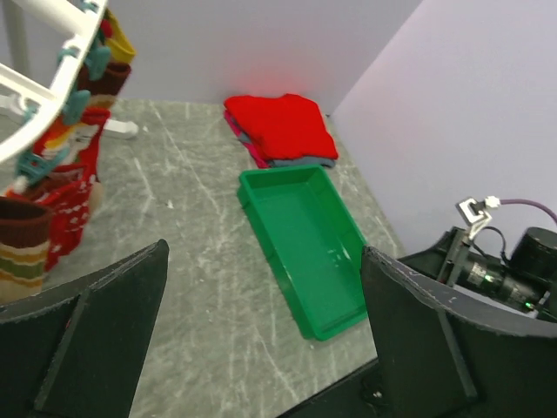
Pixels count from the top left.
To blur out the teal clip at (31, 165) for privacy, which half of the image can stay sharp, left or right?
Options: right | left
right
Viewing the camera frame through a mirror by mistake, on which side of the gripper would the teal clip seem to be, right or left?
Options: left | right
right
